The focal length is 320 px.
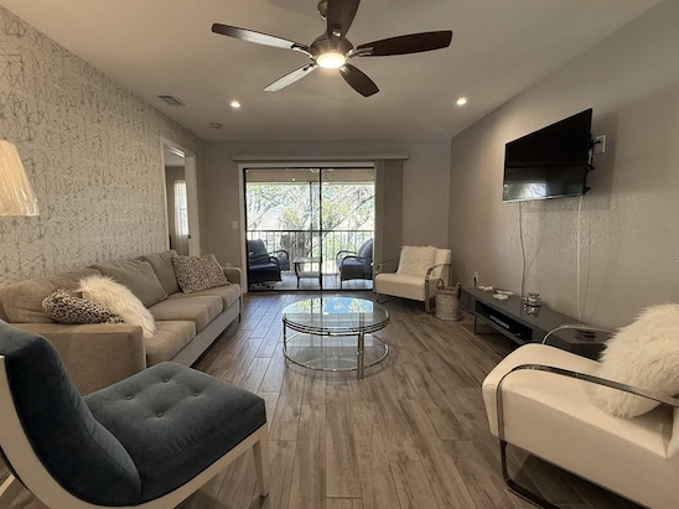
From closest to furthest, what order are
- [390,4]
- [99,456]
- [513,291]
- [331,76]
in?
[99,456]
[390,4]
[331,76]
[513,291]

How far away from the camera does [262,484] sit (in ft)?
4.50

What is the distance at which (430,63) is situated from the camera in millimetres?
2652

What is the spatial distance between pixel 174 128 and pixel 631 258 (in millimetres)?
4677

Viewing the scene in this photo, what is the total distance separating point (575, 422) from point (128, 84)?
3.97 metres

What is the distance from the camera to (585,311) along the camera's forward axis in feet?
8.40

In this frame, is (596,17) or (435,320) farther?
(435,320)

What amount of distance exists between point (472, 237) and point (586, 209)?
1.90 m

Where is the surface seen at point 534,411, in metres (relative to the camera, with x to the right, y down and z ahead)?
(0.83, 0.67, 1.42)

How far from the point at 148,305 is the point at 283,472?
1.89 metres

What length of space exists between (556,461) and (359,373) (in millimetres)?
1327

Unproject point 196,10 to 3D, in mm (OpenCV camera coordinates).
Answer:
(-863, -1459, 1917)

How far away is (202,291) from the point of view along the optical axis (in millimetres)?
3287

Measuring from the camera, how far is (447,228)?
5.31m

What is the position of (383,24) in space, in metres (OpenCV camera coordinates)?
(0.28, -1.48, 2.12)

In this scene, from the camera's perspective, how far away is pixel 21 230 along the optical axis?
1.93m

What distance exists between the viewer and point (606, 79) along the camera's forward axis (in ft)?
7.83

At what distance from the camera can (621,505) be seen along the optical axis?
1.43m

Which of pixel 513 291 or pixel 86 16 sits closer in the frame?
pixel 86 16

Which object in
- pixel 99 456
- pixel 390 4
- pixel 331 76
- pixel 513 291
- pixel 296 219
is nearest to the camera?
pixel 99 456

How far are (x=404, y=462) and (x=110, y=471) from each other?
1301mm

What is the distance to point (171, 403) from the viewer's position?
1.28 m

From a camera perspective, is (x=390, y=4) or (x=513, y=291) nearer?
(x=390, y=4)
